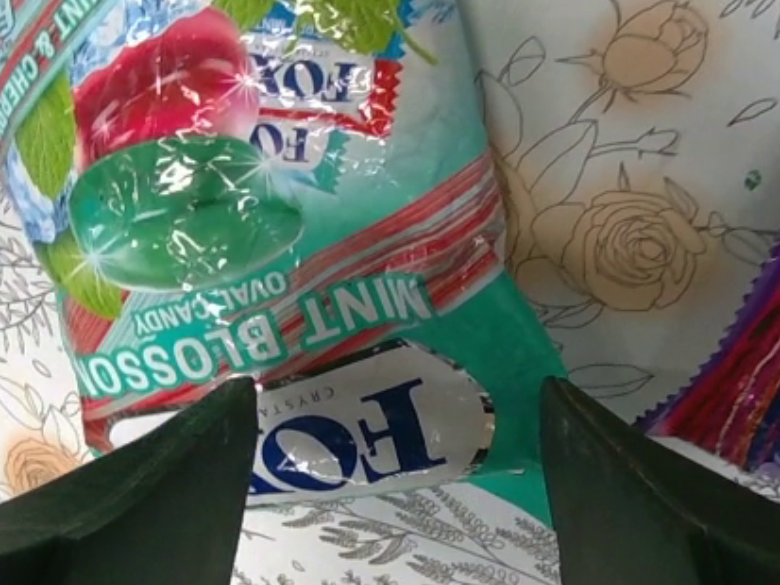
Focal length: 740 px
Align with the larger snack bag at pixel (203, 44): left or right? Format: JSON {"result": "left"}
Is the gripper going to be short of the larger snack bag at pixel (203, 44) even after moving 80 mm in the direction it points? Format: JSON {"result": false}
